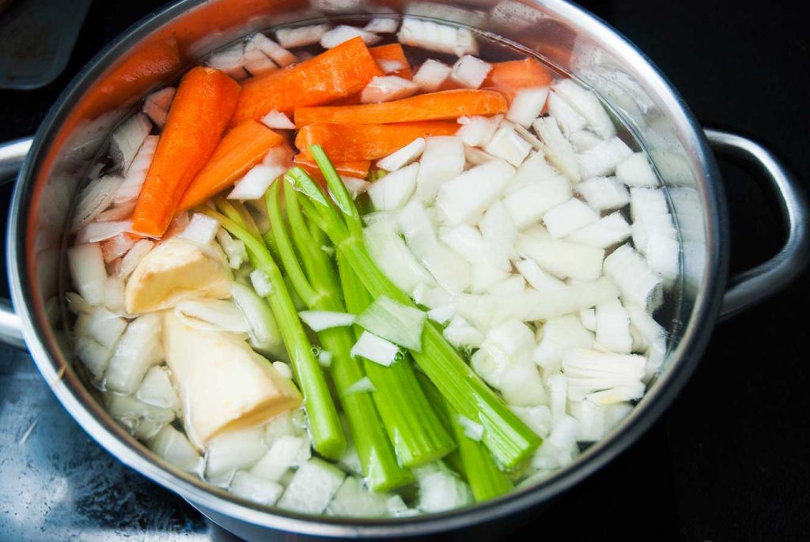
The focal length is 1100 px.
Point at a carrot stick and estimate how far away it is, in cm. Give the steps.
Location: (408, 109)
Opposite edges: (295, 119), (505, 101)
Apparent size = √((505 - 295)² + (119 - 101)²) = 211 px
Physical size ≈ 8.3 cm
Depth = focal length × physical size / apparent size = 1100 × 8.3 / 211 = 43.3 cm
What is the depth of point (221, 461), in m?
0.357
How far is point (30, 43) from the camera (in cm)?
48.7
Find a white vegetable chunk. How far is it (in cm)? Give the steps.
Location: (564, 257)
Opposite edges: (516, 245), (601, 268)
Apparent size = √((601 - 516)² + (268 - 245)²) = 88 px
Physical size ≈ 3.2 cm
Depth = focal length × physical size / apparent size = 1100 × 3.2 / 88 = 40.0 cm
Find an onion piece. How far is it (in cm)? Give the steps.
Location: (437, 36)
Opposite edges: (399, 28), (477, 45)
Apparent size = √((477 - 399)² + (45 - 28)²) = 80 px
Physical size ≈ 3.3 cm
Depth = focal length × physical size / apparent size = 1100 × 3.3 / 80 = 45.4 cm
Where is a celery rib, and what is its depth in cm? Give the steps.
Location: (294, 345)
Opposite edges: (206, 207), (340, 454)
Apparent size = √((340 - 206)² + (454 - 207)²) = 281 px
Physical size ≈ 9.5 cm
Depth = focal length × physical size / apparent size = 1100 × 9.5 / 281 = 37.2 cm
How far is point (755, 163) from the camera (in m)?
0.376
